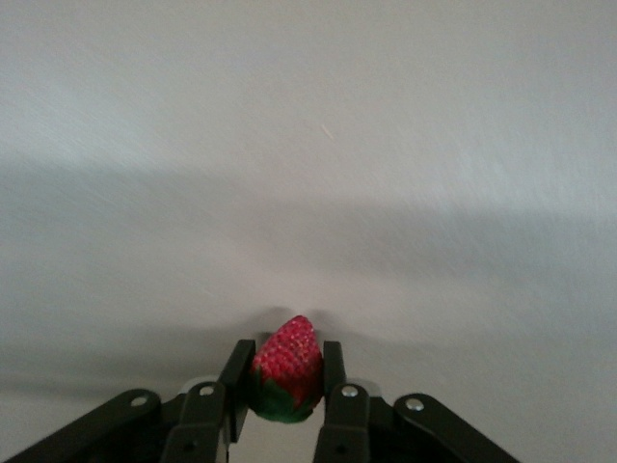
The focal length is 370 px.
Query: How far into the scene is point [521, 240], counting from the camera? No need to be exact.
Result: About 17 centimetres
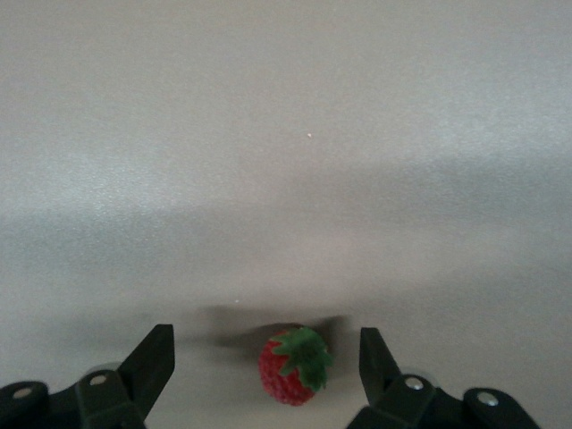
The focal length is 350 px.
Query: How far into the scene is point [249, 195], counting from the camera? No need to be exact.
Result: About 16 centimetres
